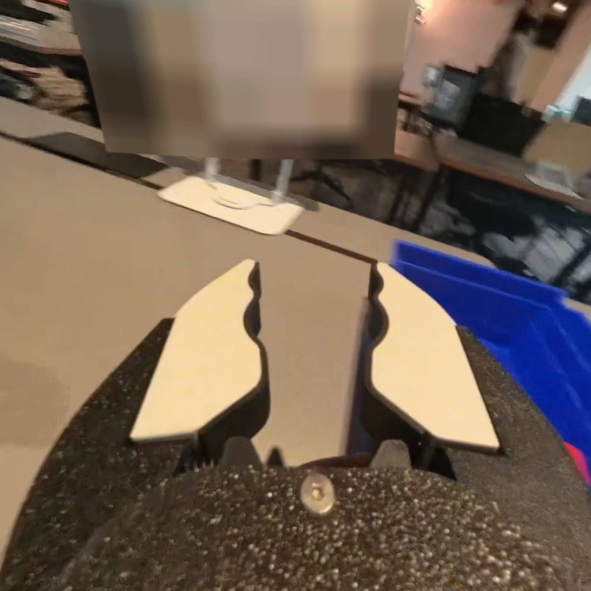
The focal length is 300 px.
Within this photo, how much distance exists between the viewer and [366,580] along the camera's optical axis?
4.1 cm

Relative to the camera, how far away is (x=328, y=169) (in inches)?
129.13

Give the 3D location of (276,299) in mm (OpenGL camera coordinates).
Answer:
(-22, -3, -393)

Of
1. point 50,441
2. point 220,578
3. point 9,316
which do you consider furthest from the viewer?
point 9,316

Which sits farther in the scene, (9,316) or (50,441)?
(9,316)

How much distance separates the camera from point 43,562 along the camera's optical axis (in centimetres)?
4.9

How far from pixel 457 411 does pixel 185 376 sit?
0.063 meters

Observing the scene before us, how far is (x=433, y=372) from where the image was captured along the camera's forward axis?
0.072 metres

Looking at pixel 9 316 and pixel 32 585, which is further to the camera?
pixel 9 316

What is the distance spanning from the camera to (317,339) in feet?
1.164

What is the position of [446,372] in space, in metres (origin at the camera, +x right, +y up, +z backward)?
(0.037, -0.019, -0.072)

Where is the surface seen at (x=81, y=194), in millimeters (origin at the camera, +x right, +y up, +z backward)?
(-339, 165, -497)

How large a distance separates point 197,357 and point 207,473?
3.2cm

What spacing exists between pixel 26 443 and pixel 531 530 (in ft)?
0.999

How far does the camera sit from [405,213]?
2.421m

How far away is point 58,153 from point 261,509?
772mm

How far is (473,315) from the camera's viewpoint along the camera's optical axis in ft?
1.261

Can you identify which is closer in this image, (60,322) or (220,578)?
(220,578)

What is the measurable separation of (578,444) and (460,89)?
2295mm

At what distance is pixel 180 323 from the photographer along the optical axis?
0.091m

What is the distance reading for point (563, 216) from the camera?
1.438 metres

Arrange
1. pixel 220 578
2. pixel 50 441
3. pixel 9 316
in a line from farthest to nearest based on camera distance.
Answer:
pixel 9 316 → pixel 50 441 → pixel 220 578

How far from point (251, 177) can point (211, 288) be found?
2.264m
